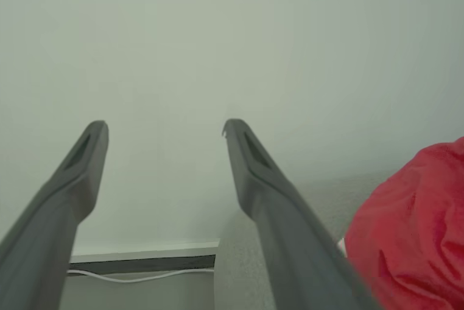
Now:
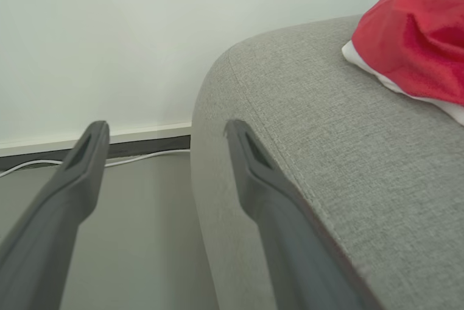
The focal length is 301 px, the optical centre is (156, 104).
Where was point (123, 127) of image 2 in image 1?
[152, 244]
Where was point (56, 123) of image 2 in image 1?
[91, 236]
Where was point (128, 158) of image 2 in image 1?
[157, 273]
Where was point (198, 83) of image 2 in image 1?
[223, 206]
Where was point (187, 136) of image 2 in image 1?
[215, 256]
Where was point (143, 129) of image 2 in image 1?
[171, 245]
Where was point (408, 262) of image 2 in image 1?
out of view
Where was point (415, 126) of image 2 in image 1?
out of view
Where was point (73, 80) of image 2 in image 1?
[109, 200]
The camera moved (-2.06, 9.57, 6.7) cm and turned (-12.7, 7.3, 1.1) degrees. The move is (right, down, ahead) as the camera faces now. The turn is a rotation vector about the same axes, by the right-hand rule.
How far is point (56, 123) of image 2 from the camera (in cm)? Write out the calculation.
In image 1: (91, 236)
Lens distortion: small
Without the rotation = (91, 236) rotated by (12.7, -7.3, -1.1) degrees = (57, 167)
Parallax in y = 167 - 123 = 44 px
Pixels from centre = 167 - 104 = 63 px
Depth = (focal length * move down - pixels from centre * move ahead) / parallax = (301 * 9.57 - 63 * 6.7) / 44 = (2880.57 - 422.1) / 44 = 2458.47 / 44 = 55.9 cm
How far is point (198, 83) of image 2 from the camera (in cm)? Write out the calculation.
In image 1: (223, 206)
Lens distortion: small
Without the rotation = (223, 206) rotated by (12.7, -7.3, -1.1) degrees = (183, 134)
Parallax in y = 134 - 83 = 51 px
Pixels from centre = 134 - 104 = 30 px
Depth = (focal length * move down - pixels from centre * move ahead) / parallax = (301 * 9.57 - 30 * 6.7) / 51 = (2880.57 - 201) / 51 = 2679.57 / 51 = 52.5 cm
